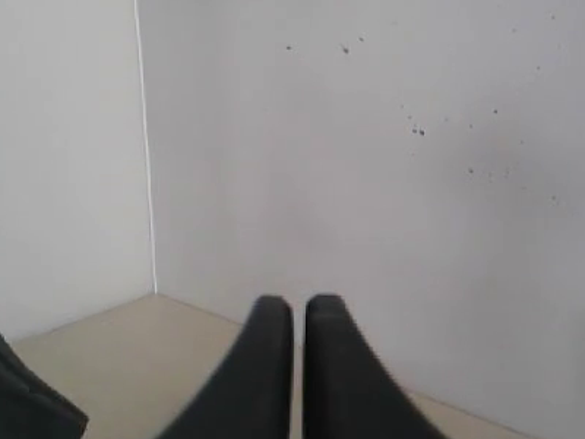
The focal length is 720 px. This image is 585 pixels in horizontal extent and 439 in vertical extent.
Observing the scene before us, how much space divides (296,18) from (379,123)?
183mm

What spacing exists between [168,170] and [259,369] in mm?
1096

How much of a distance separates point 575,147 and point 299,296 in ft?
1.48

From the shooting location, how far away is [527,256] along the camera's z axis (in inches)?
29.70

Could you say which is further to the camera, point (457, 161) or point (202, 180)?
point (202, 180)

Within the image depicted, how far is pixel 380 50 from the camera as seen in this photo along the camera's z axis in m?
0.83

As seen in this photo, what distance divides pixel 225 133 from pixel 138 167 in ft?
0.67

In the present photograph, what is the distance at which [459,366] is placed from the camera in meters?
0.84

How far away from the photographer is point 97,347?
3.494ft

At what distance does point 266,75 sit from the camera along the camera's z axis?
96.2 centimetres

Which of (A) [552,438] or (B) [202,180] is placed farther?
(B) [202,180]

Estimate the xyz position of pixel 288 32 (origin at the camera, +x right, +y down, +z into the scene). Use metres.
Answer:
(-0.005, -0.242, 0.918)

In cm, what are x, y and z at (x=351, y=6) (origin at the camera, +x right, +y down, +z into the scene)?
(7.1, -25.3, 83.9)

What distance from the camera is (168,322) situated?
1.14 m

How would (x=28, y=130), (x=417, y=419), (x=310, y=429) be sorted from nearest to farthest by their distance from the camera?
(x=417, y=419), (x=310, y=429), (x=28, y=130)

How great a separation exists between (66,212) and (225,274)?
10.02 inches

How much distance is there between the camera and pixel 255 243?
1.05 metres

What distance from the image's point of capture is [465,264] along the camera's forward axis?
81.0cm

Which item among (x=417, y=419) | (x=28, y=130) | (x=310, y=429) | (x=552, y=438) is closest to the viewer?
(x=417, y=419)

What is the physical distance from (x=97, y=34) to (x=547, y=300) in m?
0.73

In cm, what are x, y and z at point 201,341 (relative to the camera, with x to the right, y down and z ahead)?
(-13.1, 17.4, 106.4)

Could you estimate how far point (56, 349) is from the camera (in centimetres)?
106.6

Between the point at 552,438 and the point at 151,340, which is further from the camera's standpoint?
the point at 151,340
